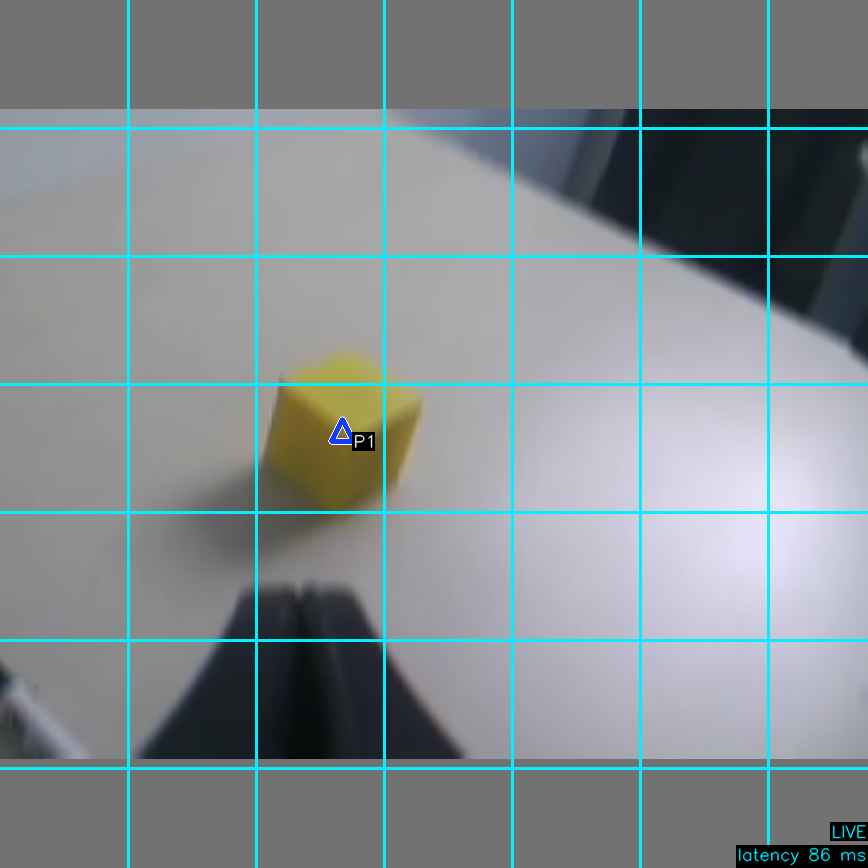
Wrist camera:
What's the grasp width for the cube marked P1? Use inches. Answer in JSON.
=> {"estimate_in": 3.6}
